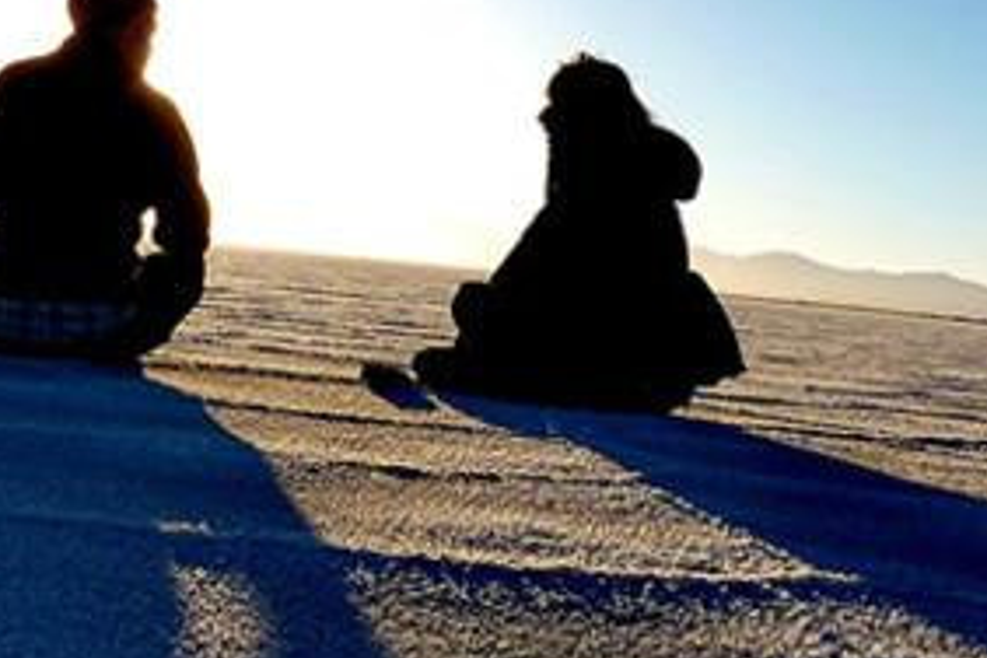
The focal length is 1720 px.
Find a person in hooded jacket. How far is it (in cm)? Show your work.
Pixel: (596, 271)
Edge pixels: (565, 404), (628, 78)
Apparent span = √((628 − 565)² + (404 − 78)²) = 332 px
Real span ≈ 78.0 cm
Depth = focal length × real span / apparent span = 1720 × 78.0 / 332 = 404.1 cm
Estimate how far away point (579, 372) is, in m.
3.99
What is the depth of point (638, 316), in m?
4.01
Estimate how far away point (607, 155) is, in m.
4.06
